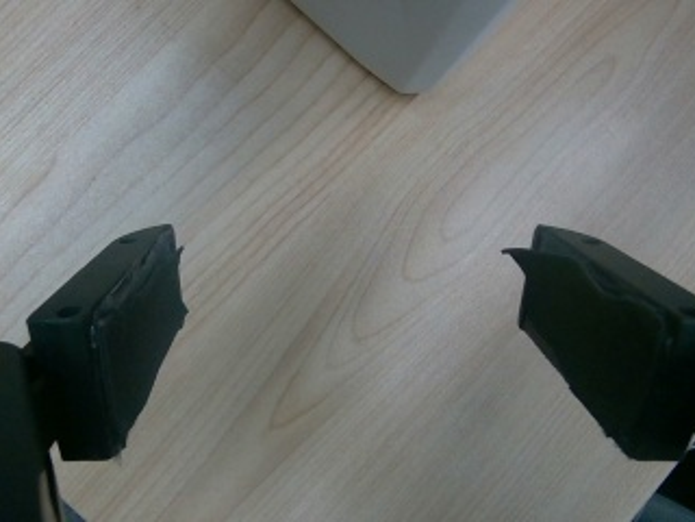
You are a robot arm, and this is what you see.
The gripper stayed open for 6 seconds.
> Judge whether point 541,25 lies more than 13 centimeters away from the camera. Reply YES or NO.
YES
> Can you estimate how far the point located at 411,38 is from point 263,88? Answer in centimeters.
6.2
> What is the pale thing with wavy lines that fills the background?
It is a flat surface with a wood-grain look.
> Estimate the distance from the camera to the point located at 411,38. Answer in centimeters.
15.0
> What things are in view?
Two black gripper jaws, a wood-grain surface, part of a smooth grey object
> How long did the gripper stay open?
6 seconds
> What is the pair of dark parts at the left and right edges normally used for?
They are used for gripping and holding objects.
